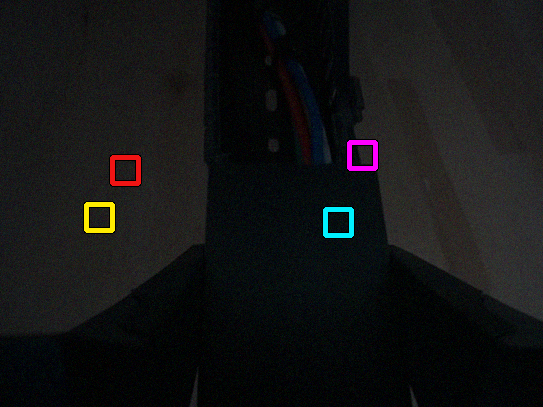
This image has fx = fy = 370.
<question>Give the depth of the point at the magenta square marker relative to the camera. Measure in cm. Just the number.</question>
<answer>18.5</answer>
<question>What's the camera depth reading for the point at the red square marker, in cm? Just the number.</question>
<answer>18.0</answer>
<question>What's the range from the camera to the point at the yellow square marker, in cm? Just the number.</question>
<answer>17.1</answer>
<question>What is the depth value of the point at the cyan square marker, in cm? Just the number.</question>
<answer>10.3</answer>
